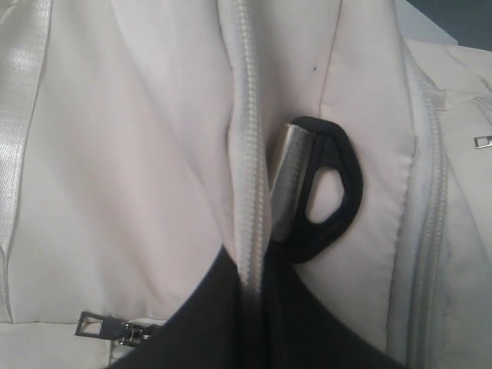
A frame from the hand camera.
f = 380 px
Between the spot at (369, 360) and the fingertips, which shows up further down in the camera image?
The spot at (369, 360) is further down in the camera image.
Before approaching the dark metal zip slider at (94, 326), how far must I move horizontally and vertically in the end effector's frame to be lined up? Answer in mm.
Go 66 millimeters to the left and 50 millimeters down.
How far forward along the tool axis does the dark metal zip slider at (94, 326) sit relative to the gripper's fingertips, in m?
Roughly 0.029 meters ahead of the tips.
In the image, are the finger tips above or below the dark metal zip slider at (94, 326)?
The finger tips appear above the dark metal zip slider at (94, 326) in the image.
